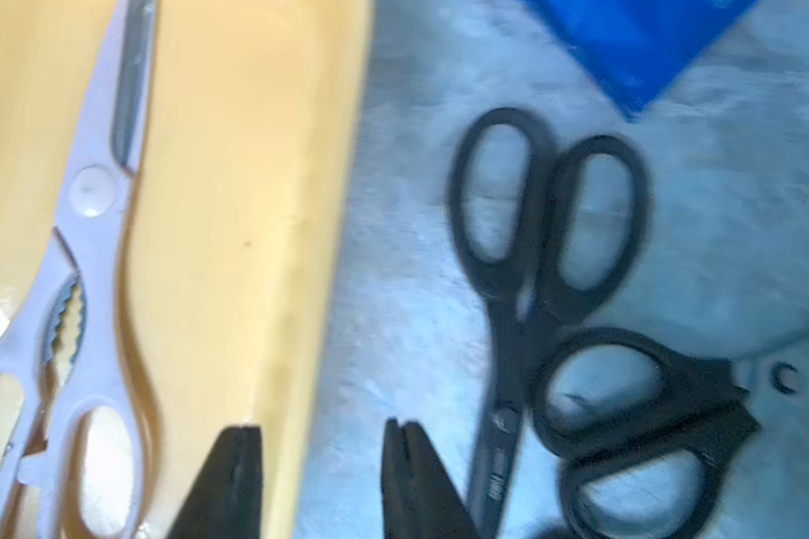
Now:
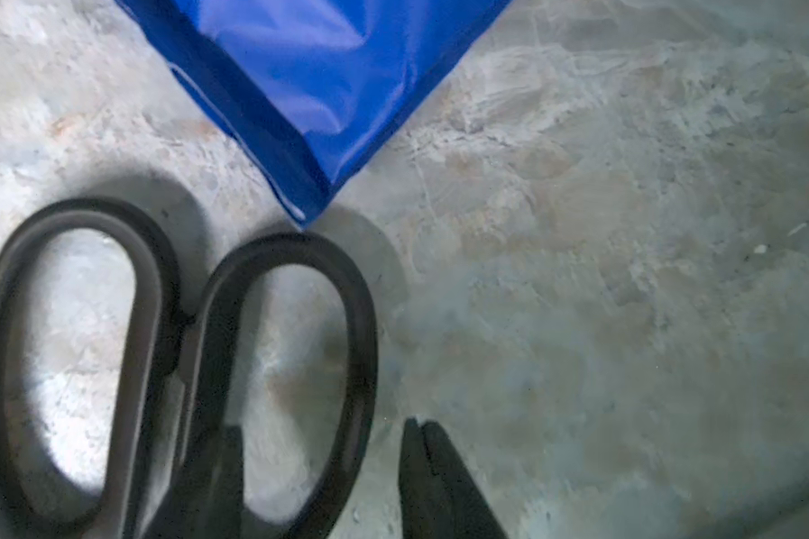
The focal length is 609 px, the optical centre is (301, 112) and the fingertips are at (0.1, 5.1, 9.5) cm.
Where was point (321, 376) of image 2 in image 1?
[610, 217]
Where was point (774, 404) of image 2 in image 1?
out of view
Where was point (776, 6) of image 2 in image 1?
out of view
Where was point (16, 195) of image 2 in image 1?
[459, 108]
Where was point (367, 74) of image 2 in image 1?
[656, 61]
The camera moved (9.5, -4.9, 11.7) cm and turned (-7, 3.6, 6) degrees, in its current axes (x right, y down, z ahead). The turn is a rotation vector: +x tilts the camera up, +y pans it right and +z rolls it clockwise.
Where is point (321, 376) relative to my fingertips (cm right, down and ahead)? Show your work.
Same point in image 1: (610, 217)
Lens distortion: small
Without the rotation = (610, 217) rotated by (7, -3.6, -6) degrees = (566, 110)
Disparity in y = 110 − 376 = -266 px
Pixels from centre = 110 − 112 = -2 px
Depth = (focal length × move down − pixels from centre × move ahead) / disparity = (609 × (-4.9) − (-2) × 11.7) / (-266) = (-2984.1 − (-23.4)) / (-266) = -2960.7 / (-266) = 11.1 cm
Right of the camera ≈ 0.4 cm
Down from the camera ≈ 4.5 cm
From the fingertips = (right, down, depth) − fingertips = (0.4, 4.5, 11.1) − (0.1, 5.1, 9.5) = (0.3, -0.6, 1.6) cm
Between the fingers? no
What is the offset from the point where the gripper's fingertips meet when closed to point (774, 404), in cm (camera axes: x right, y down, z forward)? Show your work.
Same point in image 1: out of view, so can't triangulate
Depth by eye ≈ 11.9 cm
Right of the camera ≈ 9.3 cm
Down from the camera ≈ 5.3 cm
From the fingertips = (right, down, depth) − fingertips = (9.3, 5.3, 11.9) − (0.1, 5.1, 9.5) = (9.2, 0.2, 2.4) cm
Between the fingers? no
